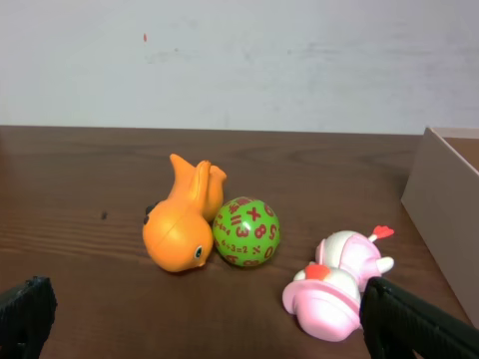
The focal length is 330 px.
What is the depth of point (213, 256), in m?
0.342
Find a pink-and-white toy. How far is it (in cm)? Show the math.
Location: (349, 253)
Opposite edges: (315, 259), (392, 259)
Span in the image = 392 - 315 = 77 px
Real span ≈ 6.3 cm
Distance from the camera = focal length * real span / span in the image = 330 * 6.3 / 77 = 27.0 cm
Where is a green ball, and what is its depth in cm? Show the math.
Location: (246, 233)
Opposite edges: (216, 216), (276, 247)
Span in the image = sqrt((276 - 216)^2 + (247 - 216)^2) = 68 px
Real span ≈ 6.4 cm
Distance from the camera = focal length * real span / span in the image = 330 * 6.4 / 68 = 31.1 cm
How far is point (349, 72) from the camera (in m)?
0.544
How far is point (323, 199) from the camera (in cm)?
42.3
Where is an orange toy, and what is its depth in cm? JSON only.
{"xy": [176, 232], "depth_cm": 29.4}
